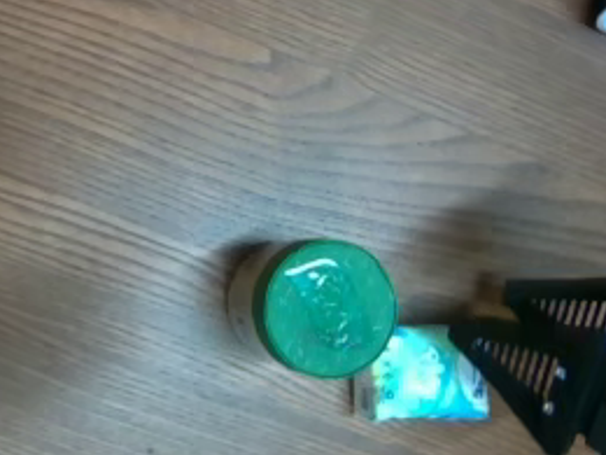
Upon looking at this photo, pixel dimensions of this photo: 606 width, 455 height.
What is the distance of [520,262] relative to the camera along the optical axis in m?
0.48

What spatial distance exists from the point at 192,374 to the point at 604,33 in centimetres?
33.5

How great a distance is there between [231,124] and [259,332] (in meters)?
0.14

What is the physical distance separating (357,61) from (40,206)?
0.668 ft

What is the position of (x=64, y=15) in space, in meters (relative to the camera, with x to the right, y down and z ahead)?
(-0.133, -0.118, 0.410)

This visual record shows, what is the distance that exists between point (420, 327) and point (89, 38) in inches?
9.70

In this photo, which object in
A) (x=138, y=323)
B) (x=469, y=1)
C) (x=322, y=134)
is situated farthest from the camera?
(x=469, y=1)

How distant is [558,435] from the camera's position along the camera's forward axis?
0.37 meters

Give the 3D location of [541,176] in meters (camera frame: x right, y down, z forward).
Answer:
(0.145, -0.031, 0.491)

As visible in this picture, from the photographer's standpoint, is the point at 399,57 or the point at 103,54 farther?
the point at 399,57

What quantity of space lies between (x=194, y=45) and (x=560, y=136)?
234 mm

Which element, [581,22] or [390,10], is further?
[581,22]

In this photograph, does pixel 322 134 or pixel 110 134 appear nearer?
pixel 110 134

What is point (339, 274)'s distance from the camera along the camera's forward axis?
35.8 centimetres

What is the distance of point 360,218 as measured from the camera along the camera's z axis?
45.5cm

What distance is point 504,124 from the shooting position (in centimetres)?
48.6

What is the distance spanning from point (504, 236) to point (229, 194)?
0.17m

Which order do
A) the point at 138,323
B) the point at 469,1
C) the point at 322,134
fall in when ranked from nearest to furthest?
1. the point at 138,323
2. the point at 322,134
3. the point at 469,1

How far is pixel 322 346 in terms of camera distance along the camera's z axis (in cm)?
35.6

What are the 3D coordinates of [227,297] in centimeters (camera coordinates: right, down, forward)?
(-4.4, 3.9, 42.5)

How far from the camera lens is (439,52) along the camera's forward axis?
1.560 feet

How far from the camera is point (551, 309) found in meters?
0.42

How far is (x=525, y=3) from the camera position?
49.4 centimetres
